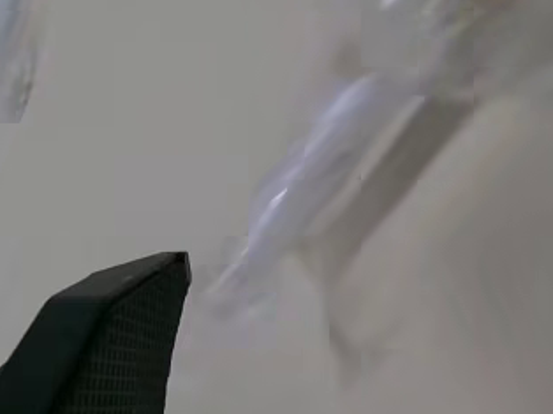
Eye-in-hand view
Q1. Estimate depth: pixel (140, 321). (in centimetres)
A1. 8.3

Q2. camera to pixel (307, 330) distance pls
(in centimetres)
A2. 20.6

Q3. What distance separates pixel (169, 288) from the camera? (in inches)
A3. 3.8

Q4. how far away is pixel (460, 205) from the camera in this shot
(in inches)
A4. 6.3

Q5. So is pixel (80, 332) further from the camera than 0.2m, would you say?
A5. no

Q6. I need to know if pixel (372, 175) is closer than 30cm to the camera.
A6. yes

